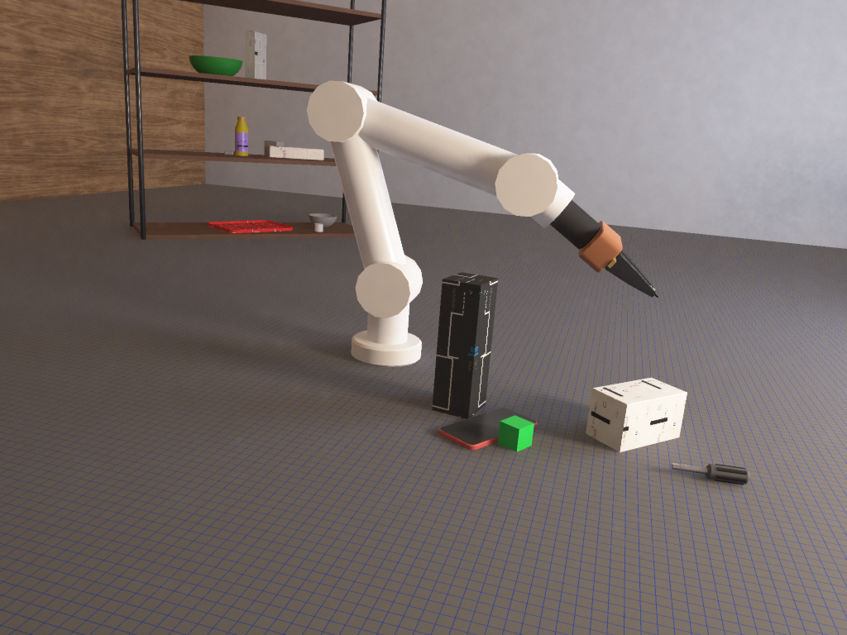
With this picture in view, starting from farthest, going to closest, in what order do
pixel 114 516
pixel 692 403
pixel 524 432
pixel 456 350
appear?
pixel 692 403 > pixel 456 350 > pixel 524 432 > pixel 114 516

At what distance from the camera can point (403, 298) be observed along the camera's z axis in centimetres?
122.6

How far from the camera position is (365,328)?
4.884 feet

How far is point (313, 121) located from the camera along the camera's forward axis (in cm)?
118.2

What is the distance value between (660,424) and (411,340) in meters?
0.489

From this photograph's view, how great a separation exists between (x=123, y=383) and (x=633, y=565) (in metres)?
0.803

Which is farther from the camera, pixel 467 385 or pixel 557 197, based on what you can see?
pixel 557 197

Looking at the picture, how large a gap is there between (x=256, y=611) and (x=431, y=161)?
785 mm

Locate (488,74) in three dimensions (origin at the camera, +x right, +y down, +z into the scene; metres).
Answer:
(0.353, -1.326, 3.767)

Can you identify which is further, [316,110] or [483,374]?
[316,110]

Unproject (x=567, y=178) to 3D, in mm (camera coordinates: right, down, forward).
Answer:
(788, -760, 3777)

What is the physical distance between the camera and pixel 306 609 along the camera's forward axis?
0.615 meters

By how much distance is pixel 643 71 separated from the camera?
3552 millimetres

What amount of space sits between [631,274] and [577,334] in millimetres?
418

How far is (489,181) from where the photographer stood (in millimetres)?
1152

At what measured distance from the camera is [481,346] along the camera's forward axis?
3.436ft

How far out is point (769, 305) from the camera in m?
2.018
